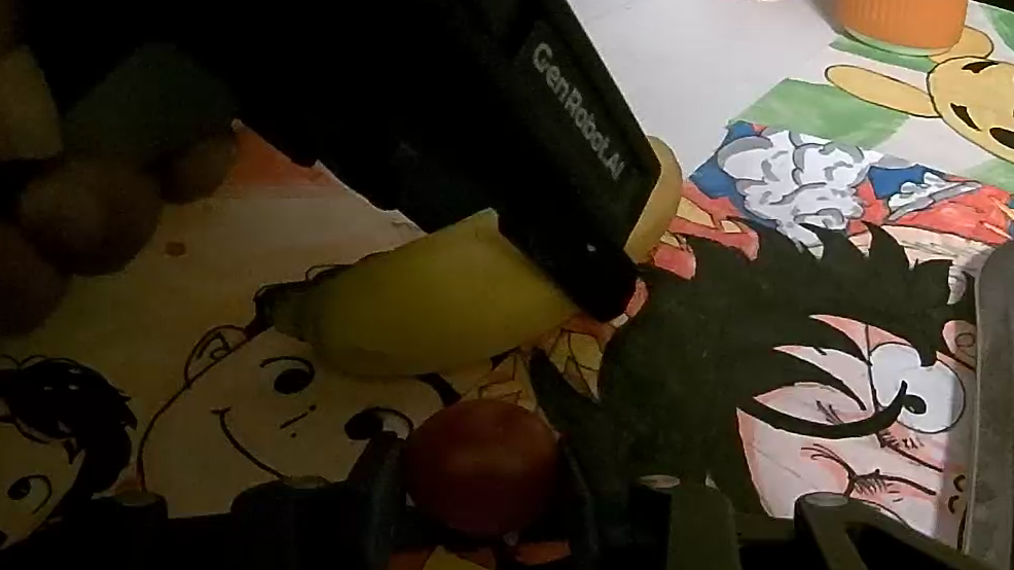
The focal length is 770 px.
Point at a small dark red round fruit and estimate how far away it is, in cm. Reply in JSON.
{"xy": [483, 464], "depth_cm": 12.9}
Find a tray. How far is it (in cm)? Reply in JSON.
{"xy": [998, 382], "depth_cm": 16.3}
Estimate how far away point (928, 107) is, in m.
0.31
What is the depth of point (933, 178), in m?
0.25
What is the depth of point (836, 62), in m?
0.35
